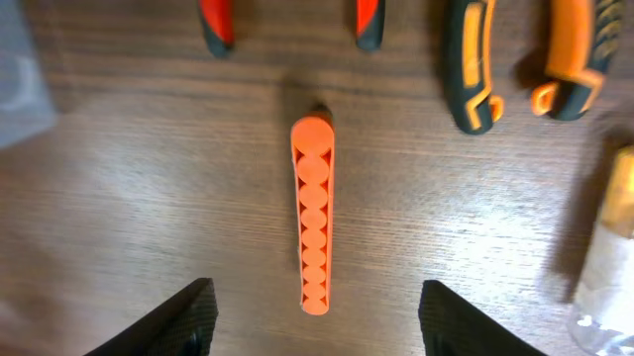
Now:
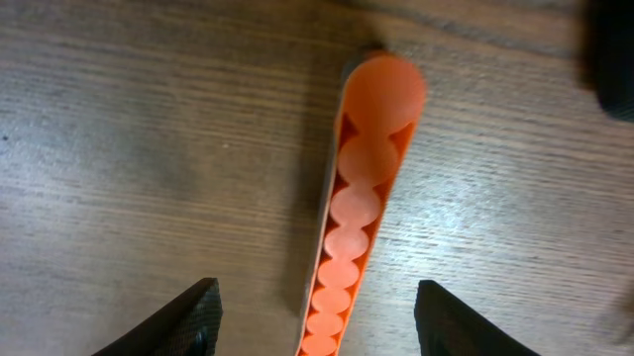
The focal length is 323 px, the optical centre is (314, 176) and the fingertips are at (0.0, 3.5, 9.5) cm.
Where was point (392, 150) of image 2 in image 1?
[324, 163]
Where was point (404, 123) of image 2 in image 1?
[326, 148]
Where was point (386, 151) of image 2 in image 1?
[320, 163]
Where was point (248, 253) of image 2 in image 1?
[269, 233]
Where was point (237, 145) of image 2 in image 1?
[255, 167]
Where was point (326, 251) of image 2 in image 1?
[302, 224]
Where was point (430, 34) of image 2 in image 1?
[348, 95]
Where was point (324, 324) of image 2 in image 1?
[313, 275]
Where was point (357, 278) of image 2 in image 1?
[325, 242]
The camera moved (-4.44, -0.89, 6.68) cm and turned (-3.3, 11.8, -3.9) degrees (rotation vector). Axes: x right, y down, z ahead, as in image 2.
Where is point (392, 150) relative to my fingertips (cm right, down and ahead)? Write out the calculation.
Match in image 1: (324, 163)
Lens distortion: small
Without the rotation = (324, 163) rotated by (3.3, -11.8, 3.9) degrees = (258, 142)
Shift in x = 258 - 392 = -134 px
Pixels from centre = 258 - 314 = -56 px
Depth = (focal length * move right - pixels from centre * move ahead) / shift = (323 * (-4.44) - (-56) * 6.68) / (-134) = (-1434.12 - (-374.08)) / (-134) = -1060.04 / (-134) = 7.9 cm
Right of the camera = (x - centre x) * depth / focal length = (392 - 314) * 7.9 / 323 = 1.9 cm
Down from the camera = (y - centre y) * depth / focal length = (150 - 176) * 7.9 / 323 = -0.6 cm
Offset = (right, down, depth) - fingertips = (1.9, -0.6, 7.9) - (0.0, 3.5, 9.5) = (1.9, -4.1, -1.6) cm
Would the fingertips close on that exact spot? no
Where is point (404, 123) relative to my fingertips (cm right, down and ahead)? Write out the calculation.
Match in image 1: (326, 148)
Lens distortion: small
Without the rotation = (326, 148) rotated by (3.3, -11.8, 3.9) degrees = (261, 127)
Shift in x = 261 - 404 = -143 px
Pixels from centre = 261 - 314 = -53 px
Depth = (focal length * move right - pixels from centre * move ahead) / shift = (323 * (-4.44) - (-53) * 6.68) / (-143) = (-1434.12 - (-354.04)) / (-143) = -1080.08 / (-143) = 7.6 cm
Right of the camera = (x - centre x) * depth / focal length = (404 - 314) * 7.6 / 323 = 2.1 cm
Down from the camera = (y - centre y) * depth / focal length = (123 - 176) * 7.6 / 323 = -1.2 cm
Offset = (right, down, depth) - fingertips = (2.1, -1.2, 7.6) - (0.0, 3.5, 9.5) = (2.1, -4.7, -1.9) cm
Would the fingertips close on that exact spot? no
